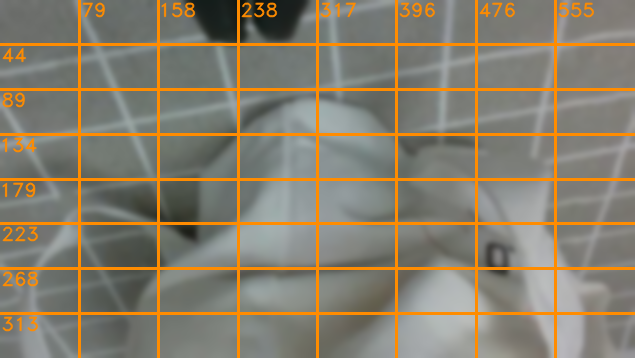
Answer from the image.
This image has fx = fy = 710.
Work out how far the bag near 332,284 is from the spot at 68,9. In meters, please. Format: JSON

{"estimate_m": 0.142}

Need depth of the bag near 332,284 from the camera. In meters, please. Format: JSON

{"estimate_m": 0.247}

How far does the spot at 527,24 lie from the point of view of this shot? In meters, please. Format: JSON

{"estimate_m": 0.305}

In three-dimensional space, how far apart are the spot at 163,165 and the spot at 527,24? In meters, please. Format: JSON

{"estimate_m": 0.173}

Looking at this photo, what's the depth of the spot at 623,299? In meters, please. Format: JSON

{"estimate_m": 0.504}

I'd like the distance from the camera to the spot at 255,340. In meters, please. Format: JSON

{"estimate_m": 0.247}

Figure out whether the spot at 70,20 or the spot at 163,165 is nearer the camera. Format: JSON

{"estimate": "spot at 70,20"}

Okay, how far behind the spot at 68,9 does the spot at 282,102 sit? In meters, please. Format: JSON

{"estimate_m": 0.052}

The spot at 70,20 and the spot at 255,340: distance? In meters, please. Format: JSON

{"estimate_m": 0.139}

